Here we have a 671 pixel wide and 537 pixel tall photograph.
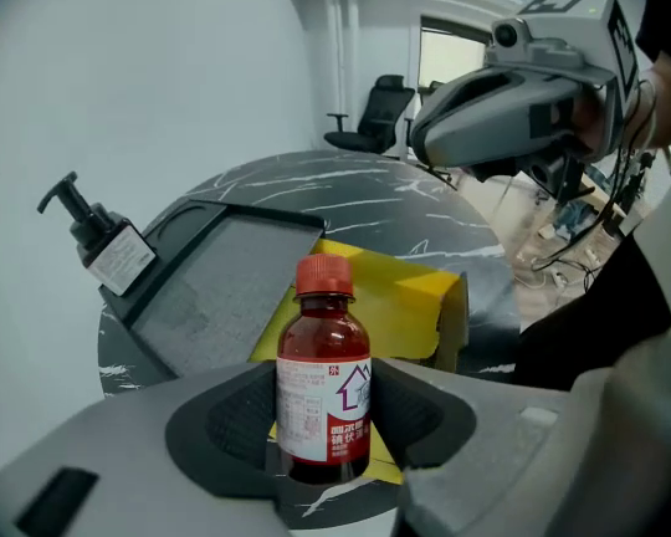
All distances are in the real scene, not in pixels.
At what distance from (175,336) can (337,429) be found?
160 mm

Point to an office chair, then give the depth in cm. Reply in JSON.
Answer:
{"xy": [375, 114], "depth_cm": 151.7}

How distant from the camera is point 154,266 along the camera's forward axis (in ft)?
0.54

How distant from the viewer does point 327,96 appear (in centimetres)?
168.3

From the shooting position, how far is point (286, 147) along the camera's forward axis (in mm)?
1285

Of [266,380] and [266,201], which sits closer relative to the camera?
[266,380]

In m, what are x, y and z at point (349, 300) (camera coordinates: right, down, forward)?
(0.007, 0.017, 0.097)

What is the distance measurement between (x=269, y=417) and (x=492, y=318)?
0.840 feet

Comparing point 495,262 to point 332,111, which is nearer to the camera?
point 495,262

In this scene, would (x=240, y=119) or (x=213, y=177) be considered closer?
(x=213, y=177)

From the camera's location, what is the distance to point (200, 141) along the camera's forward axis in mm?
518

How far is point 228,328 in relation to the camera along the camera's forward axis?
139 mm

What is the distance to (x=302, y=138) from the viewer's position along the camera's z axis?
161.2cm

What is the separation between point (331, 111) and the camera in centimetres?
169.2

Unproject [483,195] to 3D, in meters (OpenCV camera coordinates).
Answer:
(1.637, -0.786, 1.697)

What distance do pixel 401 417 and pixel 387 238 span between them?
0.828 ft

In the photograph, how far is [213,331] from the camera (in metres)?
0.14

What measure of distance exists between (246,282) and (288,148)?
1559mm
